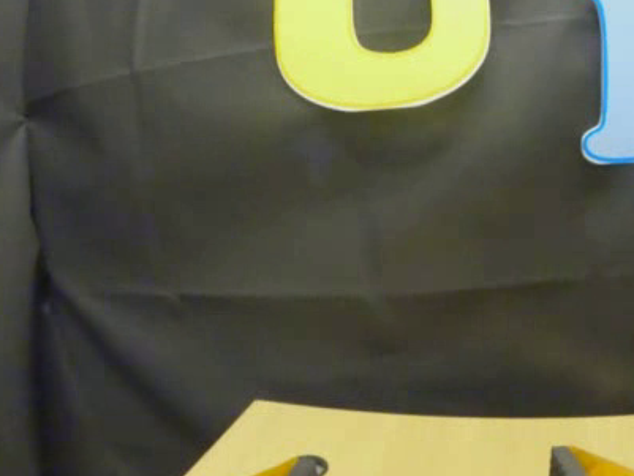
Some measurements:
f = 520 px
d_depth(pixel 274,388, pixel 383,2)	161 millimeters
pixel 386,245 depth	667 millimeters
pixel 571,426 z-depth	572 millimeters
